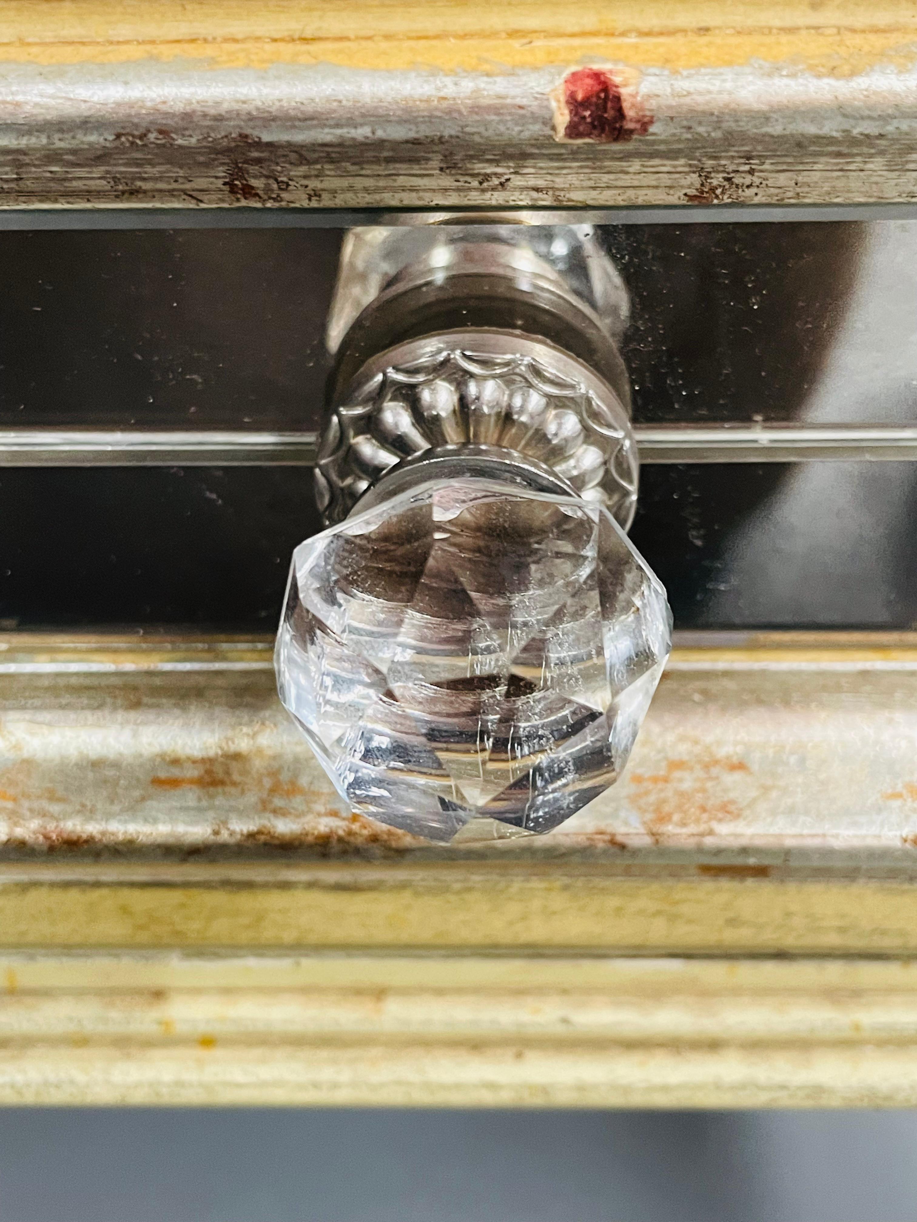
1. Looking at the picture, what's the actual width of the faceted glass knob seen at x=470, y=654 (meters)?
0.030 m
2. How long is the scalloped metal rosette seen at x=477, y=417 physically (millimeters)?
25 mm
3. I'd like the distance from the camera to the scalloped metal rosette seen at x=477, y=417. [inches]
4.5 in
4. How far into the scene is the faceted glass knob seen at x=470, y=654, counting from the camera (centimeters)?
10.6 cm
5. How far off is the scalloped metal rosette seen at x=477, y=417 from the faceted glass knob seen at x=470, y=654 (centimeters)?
2.1 cm
